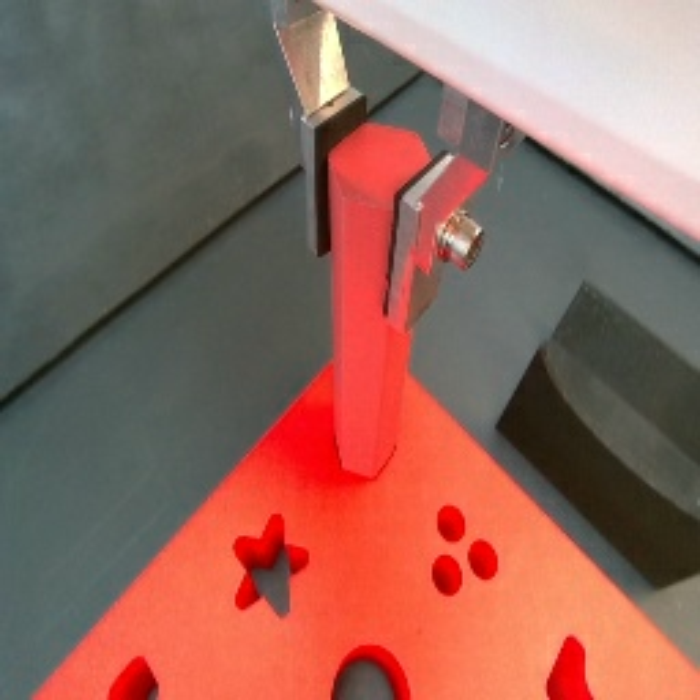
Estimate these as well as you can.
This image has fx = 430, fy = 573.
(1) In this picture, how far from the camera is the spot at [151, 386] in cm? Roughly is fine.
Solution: 31 cm
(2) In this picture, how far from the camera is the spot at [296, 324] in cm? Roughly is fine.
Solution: 33 cm
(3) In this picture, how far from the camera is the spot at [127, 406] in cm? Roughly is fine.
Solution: 30 cm
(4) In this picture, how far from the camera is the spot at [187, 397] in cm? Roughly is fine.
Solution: 30 cm
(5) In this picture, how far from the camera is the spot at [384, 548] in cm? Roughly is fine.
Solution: 22 cm
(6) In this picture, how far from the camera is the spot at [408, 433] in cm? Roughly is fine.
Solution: 24 cm
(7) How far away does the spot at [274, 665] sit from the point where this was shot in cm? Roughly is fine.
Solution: 19 cm
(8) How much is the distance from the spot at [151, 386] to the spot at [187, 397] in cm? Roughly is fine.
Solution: 3 cm
